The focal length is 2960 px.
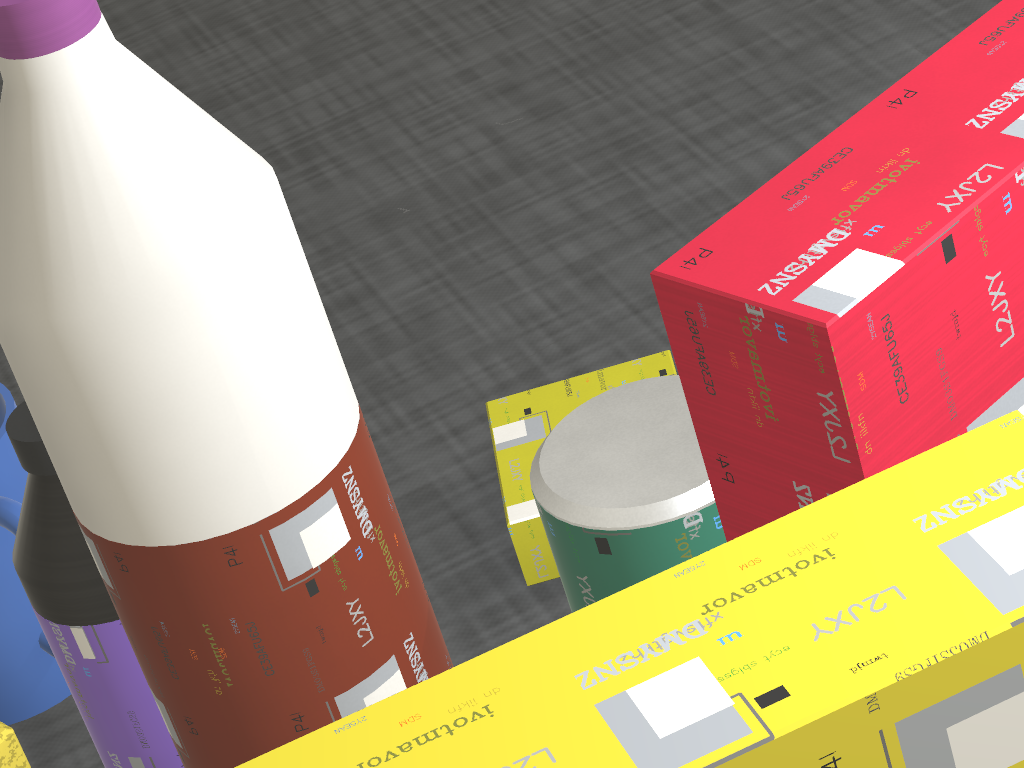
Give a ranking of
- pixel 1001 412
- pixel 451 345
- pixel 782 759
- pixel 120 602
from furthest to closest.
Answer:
pixel 451 345 → pixel 120 602 → pixel 1001 412 → pixel 782 759

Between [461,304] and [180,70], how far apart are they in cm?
31.7

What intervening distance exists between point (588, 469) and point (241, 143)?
0.487 feet

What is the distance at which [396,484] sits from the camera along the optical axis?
43.40 inches

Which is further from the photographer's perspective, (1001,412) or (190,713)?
(190,713)

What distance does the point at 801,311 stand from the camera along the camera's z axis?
2.364 ft

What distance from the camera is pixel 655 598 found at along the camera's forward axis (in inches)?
21.10

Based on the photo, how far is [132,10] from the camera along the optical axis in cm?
152.9

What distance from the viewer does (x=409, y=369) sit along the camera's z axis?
116.7 centimetres

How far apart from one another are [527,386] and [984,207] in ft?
1.342

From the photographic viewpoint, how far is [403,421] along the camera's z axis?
1.137 meters

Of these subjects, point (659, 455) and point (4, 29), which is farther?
point (659, 455)

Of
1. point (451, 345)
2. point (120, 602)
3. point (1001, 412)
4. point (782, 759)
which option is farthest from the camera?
point (451, 345)

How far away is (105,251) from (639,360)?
0.334 metres

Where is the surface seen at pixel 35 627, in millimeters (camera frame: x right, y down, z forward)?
(-166, 85, 1030)

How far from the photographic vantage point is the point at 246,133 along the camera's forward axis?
1.376 meters

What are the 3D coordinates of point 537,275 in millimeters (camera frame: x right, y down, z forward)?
(10, -44, 1200)

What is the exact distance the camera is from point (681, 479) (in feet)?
2.833

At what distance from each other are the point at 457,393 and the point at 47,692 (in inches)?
8.03

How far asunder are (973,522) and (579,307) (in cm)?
64.6

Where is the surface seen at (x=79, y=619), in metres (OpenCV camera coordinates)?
(-0.134, 0.073, 0.919)

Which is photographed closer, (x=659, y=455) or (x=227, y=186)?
(x=227, y=186)

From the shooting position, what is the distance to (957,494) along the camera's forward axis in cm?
53.7
